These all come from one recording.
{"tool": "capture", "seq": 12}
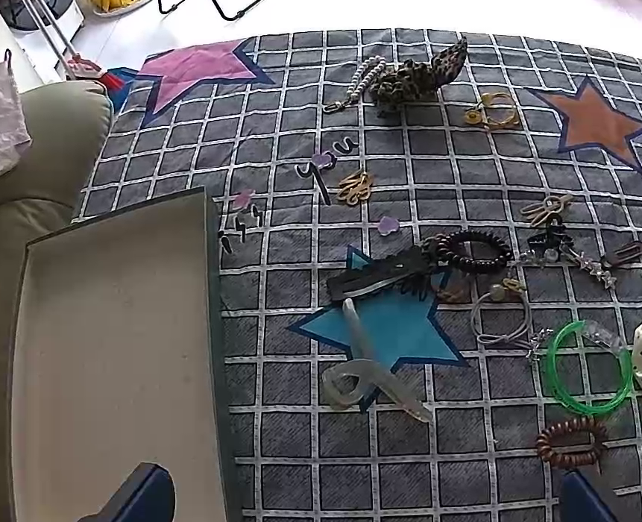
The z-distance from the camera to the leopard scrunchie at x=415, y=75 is 16.8 inches.
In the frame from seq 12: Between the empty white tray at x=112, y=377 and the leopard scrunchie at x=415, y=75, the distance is 15.5 inches.
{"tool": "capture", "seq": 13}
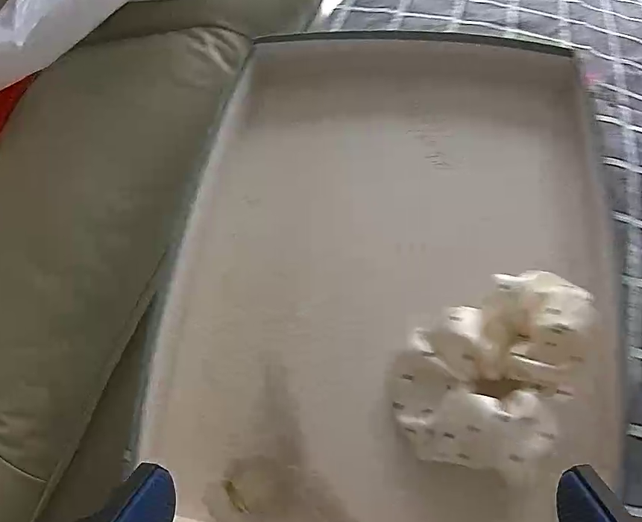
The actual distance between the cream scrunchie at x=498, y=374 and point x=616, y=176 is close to 6.1 inches.
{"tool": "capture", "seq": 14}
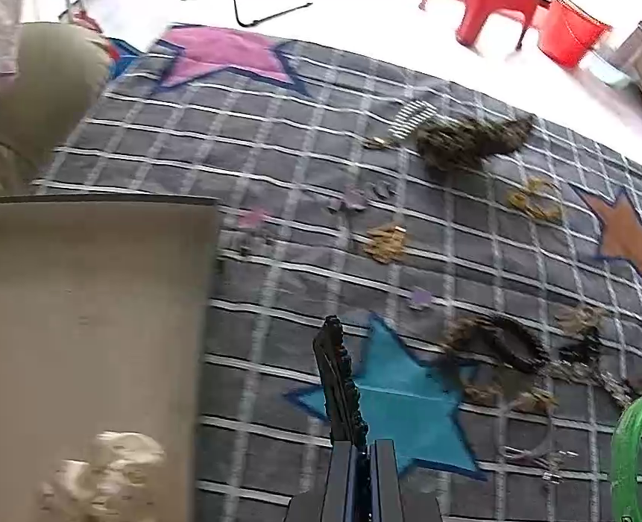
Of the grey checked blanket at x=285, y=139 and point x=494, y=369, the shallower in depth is point x=494, y=369.
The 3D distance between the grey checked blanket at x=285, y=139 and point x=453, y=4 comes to 83.1 inches.
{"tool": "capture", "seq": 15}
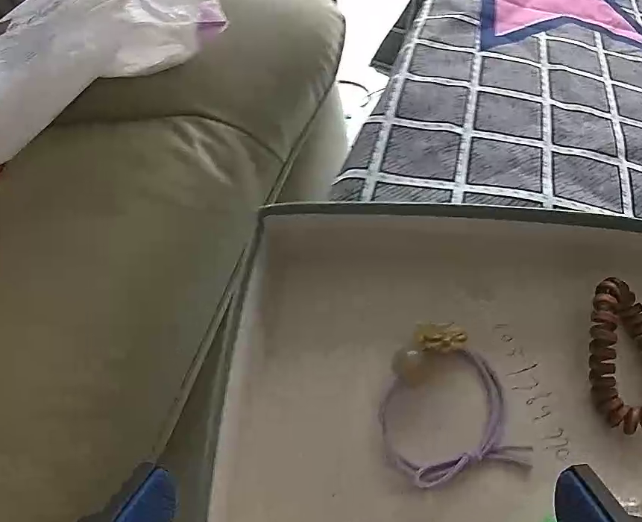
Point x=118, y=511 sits 3.1 inches from the camera.
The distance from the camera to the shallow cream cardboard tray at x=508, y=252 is 6.9 inches.
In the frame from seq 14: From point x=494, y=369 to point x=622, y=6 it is 93.5 inches.
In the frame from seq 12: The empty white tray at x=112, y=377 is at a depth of 14.0 inches.
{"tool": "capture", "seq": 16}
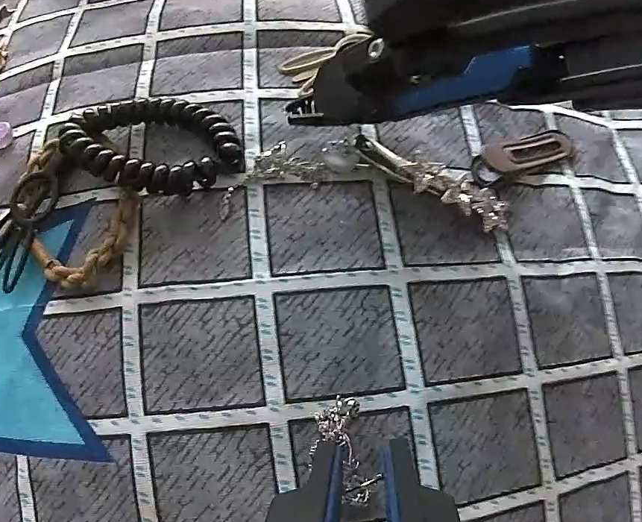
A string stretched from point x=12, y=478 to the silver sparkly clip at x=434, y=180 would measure 6.9 inches.
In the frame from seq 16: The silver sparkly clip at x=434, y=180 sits 6.3 inches from the camera.
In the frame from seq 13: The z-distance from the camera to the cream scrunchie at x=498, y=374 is 6.7 inches.
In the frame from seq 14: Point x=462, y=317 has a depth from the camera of 12.9 inches.
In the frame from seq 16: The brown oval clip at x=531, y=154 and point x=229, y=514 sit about 6.8 inches from each other.
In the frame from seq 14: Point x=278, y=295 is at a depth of 12.3 inches.
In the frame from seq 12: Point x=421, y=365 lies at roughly 13.2 inches from the camera.
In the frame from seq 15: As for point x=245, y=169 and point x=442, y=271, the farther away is point x=245, y=169.
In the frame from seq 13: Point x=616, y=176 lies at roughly 9.1 inches from the camera.
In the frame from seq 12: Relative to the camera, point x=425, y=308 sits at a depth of 14.0 inches.
